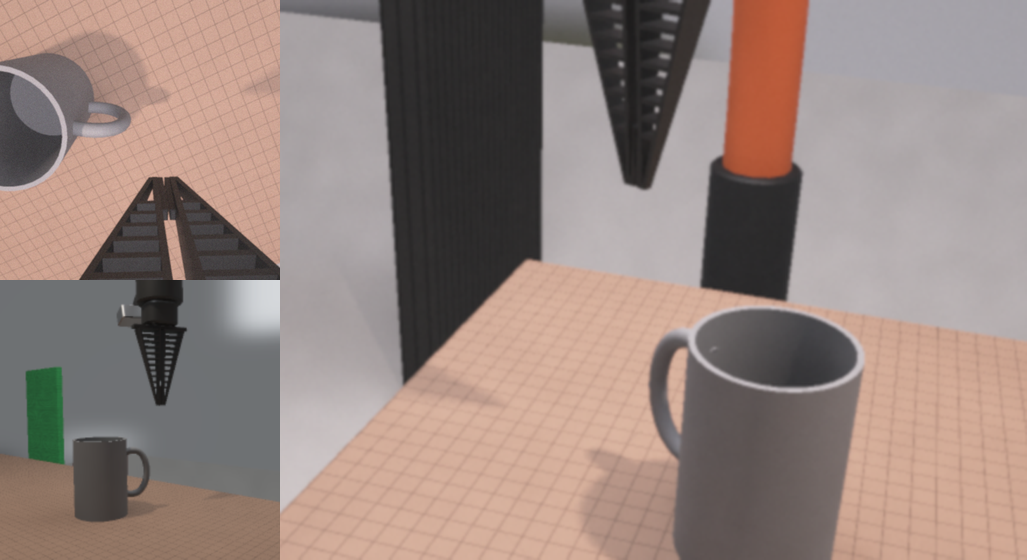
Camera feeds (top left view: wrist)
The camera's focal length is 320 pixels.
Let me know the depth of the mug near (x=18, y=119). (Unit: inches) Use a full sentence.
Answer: The estimated depth of the mug near (x=18, y=119) from the camera is 11.7 in.
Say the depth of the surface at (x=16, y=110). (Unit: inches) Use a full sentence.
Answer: From the viewpoint of this photo, the surface at (x=16, y=110) is 11.7 in away.
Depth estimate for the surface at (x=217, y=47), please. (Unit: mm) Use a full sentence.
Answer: The camera sees the surface at (x=217, y=47) at a depth of 281 mm.
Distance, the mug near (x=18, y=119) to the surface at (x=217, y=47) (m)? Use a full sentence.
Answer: Measured in 3D, the distance from the mug near (x=18, y=119) to the surface at (x=217, y=47) is 0.193 m.
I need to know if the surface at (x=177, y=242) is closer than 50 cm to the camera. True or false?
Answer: True.
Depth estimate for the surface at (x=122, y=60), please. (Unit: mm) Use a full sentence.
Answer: The distance from the camera to the surface at (x=122, y=60) is 285 mm.
